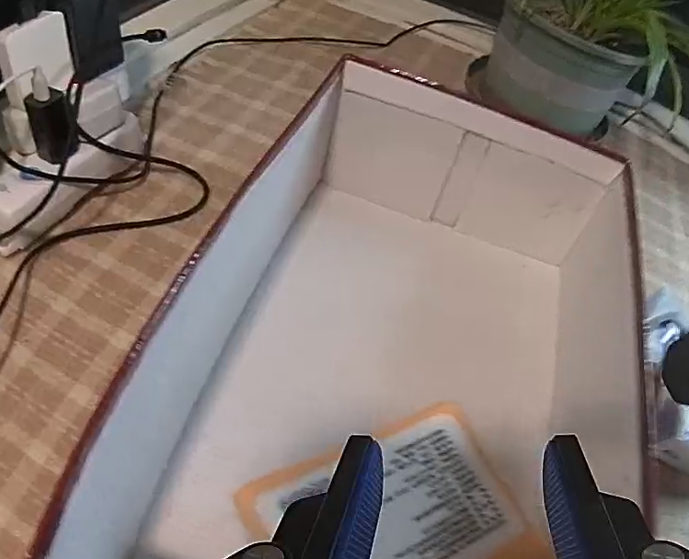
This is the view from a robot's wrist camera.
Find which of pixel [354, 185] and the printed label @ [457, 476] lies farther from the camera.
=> Pixel [354, 185].
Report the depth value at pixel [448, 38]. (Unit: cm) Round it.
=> 60 cm.
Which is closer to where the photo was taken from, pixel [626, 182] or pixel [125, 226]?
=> Pixel [626, 182].
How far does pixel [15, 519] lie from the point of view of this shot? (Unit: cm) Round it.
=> 22 cm.
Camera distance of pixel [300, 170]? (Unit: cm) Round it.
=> 32 cm.
